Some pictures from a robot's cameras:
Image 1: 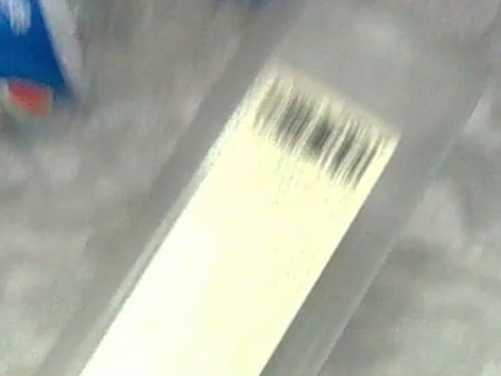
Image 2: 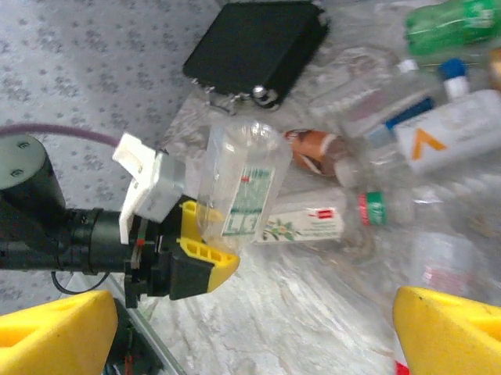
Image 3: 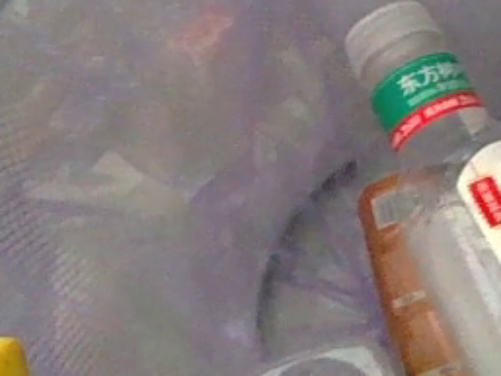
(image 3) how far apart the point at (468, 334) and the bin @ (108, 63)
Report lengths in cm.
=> roughly 15.1cm
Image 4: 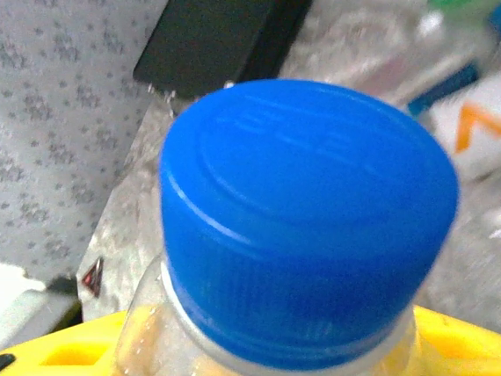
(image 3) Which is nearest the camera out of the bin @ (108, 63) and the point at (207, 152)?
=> the bin @ (108, 63)
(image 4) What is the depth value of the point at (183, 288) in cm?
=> roughly 6.0cm
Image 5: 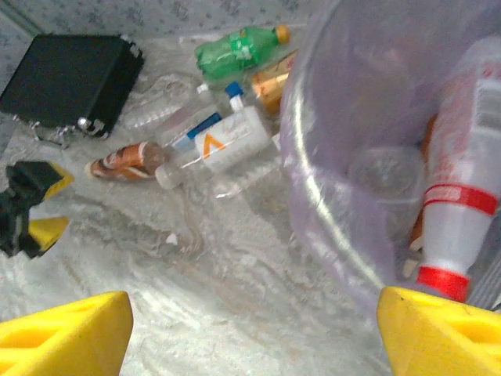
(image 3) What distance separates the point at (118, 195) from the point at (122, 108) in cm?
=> roughly 3.3cm
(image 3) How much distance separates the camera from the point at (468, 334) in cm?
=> roughly 26.3cm
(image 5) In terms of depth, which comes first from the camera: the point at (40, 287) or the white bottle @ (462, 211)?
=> the white bottle @ (462, 211)
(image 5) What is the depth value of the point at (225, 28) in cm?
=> roughly 61.2cm
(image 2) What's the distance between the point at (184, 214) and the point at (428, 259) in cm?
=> roughly 23.8cm
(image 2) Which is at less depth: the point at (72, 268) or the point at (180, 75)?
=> the point at (72, 268)
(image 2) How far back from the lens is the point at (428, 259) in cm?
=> roughly 29.3cm
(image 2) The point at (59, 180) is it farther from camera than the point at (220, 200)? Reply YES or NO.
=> YES
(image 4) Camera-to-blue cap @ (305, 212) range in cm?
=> roughly 5.1cm
